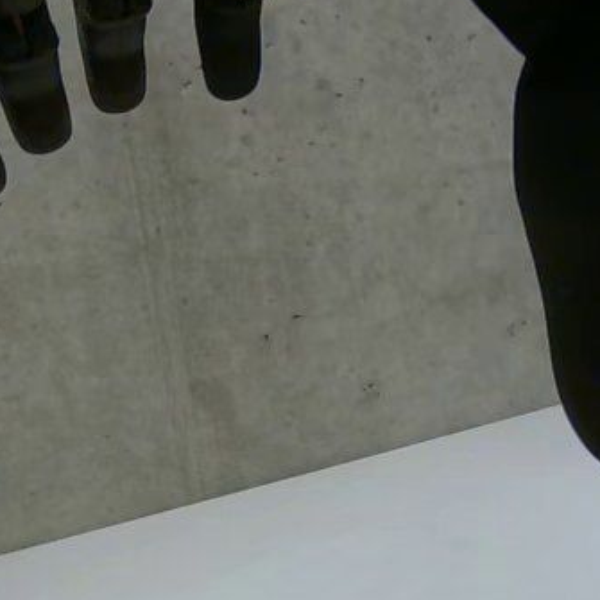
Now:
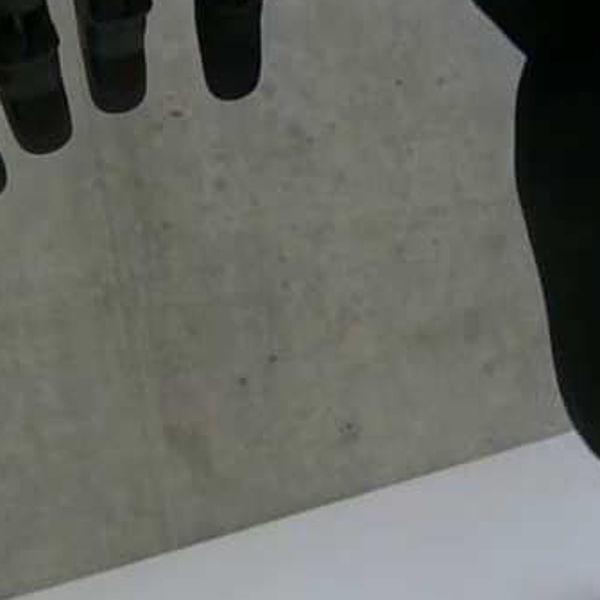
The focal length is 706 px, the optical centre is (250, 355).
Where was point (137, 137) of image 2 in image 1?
[164, 93]
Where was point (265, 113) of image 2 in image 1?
[294, 68]
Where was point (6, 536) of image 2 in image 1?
[33, 484]
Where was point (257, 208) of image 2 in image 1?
[283, 165]
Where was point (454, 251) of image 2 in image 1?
[480, 212]
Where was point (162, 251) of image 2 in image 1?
[188, 206]
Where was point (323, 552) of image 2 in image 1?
[343, 506]
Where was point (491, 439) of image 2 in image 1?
[512, 401]
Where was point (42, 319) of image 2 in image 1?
[69, 272]
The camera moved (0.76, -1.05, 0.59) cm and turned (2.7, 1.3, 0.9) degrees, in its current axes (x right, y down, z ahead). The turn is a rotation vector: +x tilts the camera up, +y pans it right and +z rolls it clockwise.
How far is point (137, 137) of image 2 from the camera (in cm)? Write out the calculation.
Same point in image 1: (164, 93)
Lens distortion: small
With the camera's turn undone = (164, 93) rotated by (-2.7, -1.3, -0.9) degrees = (145, 131)
Disparity in x = 145 − 137 = 8 px, too small to triangulate
Estimated depth ≈ 67.8 cm
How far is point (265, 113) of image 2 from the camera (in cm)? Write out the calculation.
Same point in image 1: (294, 68)
Lens distortion: small
With the camera's turn undone = (294, 68) rotated by (-2.7, -1.3, -0.9) degrees = (273, 106)
Disparity in x = 273 − 265 = 8 px, too small to triangulate
Estimated depth ≈ 72.7 cm
